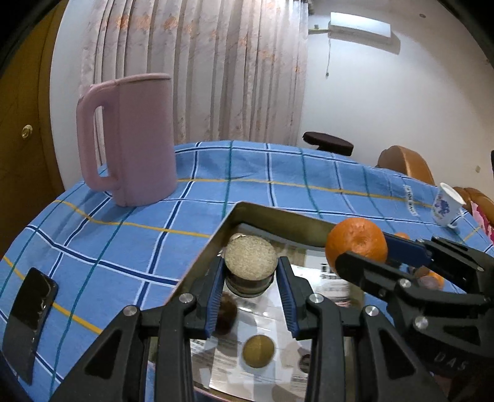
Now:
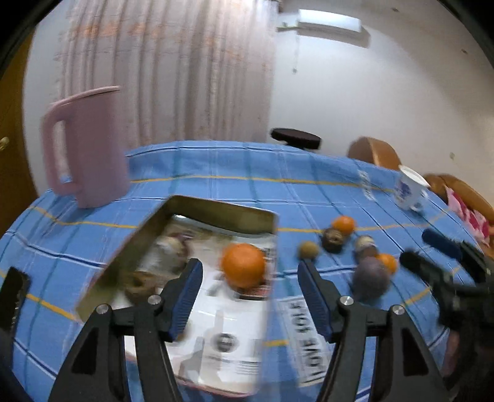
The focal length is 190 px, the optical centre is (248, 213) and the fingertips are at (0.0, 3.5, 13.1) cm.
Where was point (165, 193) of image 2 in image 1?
[219, 196]
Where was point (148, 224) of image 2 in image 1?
[218, 233]
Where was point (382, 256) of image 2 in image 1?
[433, 274]
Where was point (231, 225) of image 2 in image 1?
[299, 237]
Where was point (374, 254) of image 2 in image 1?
[428, 272]
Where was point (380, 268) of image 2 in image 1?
[437, 286]
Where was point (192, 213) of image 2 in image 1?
[259, 223]
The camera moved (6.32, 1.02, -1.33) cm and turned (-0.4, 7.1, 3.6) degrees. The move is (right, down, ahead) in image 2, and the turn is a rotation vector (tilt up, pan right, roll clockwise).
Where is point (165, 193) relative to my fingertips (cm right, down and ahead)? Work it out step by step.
Same point in image 1: (219, 196)
Lens distortion: too large to triangulate
Estimated depth ≈ 32.5 cm
Right of the camera ≈ -15.5 cm
Down from the camera ≈ -3.7 cm
From the fingertips = (right, down, depth) - fingertips = (-15.5, -3.7, 32.5) - (0.0, 3.5, 13.1) = (-15.5, -7.2, 19.4) cm
Would closing now pinch that exact spot? no
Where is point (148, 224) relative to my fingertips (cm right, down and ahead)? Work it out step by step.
Same point in image 1: (218, 233)
Lens distortion: too large to triangulate
Estimated depth ≈ 19.8 cm
Right of the camera ≈ -11.7 cm
Down from the camera ≈ 1.3 cm
From the fingertips = (right, down, depth) - fingertips = (-11.7, 1.3, 19.8) - (0.0, 3.5, 13.1) = (-11.7, -2.2, 6.7) cm
Would closing now pinch that exact spot? no
